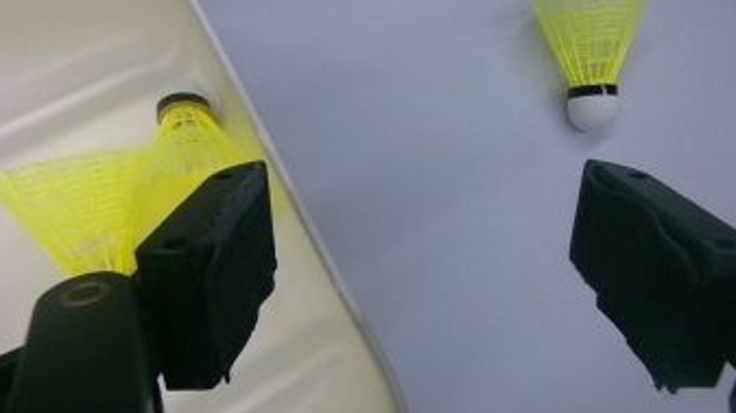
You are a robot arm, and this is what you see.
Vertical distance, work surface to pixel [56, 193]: 5.1 centimeters
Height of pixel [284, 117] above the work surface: 0.0 centimeters
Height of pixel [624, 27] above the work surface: 4.1 centimeters
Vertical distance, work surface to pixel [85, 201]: 4.5 centimeters
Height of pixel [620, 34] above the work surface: 3.9 centimeters
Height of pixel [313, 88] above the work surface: 0.0 centimeters
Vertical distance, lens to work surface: 24.7 centimeters
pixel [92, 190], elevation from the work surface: 4.6 centimeters
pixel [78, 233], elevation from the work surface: 3.8 centimeters
